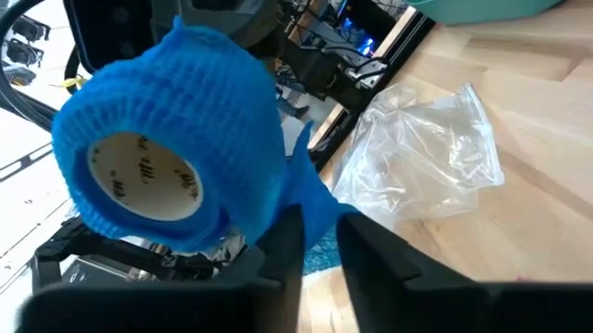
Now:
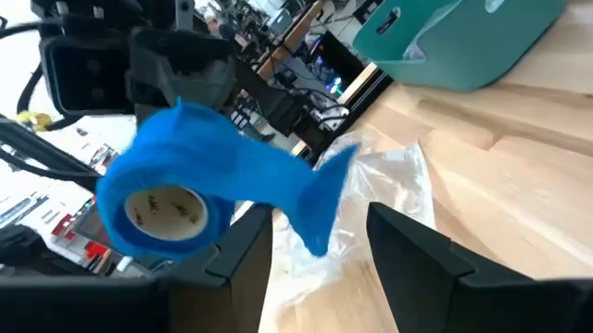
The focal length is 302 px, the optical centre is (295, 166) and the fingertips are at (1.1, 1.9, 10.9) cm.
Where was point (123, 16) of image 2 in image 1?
out of view
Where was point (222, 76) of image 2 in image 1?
[254, 7]
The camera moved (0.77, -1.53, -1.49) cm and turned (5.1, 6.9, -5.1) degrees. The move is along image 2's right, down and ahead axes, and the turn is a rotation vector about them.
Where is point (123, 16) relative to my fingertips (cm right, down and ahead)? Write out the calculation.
Same point in image 1: out of view, so can't triangulate
Estimated depth ≈ 24.1 cm
Right of the camera = (x - centre x) × depth / focal length = (123 - 295) × 24.1 / 302 = -13.7 cm
Down from the camera = (y - centre y) × depth / focal length = (16 - 166) × 24.1 / 302 = -12.0 cm
From the fingertips = (right, down, depth) - fingertips = (-13.7, -12.0, 24.1) - (1.1, 1.9, 10.9) = (-14.8, -13.9, 13.2) cm
Between the fingers? no
